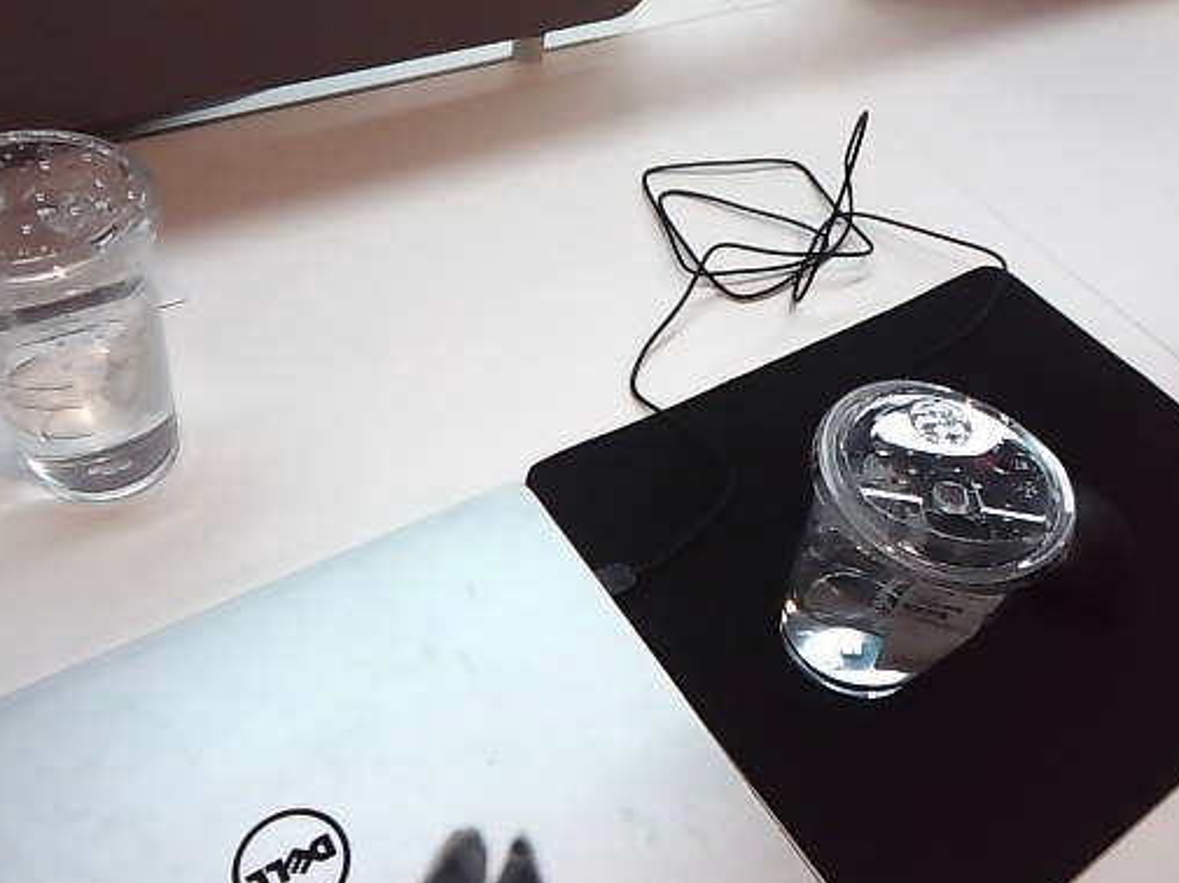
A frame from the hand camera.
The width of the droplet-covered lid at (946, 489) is 9.7 centimetres.
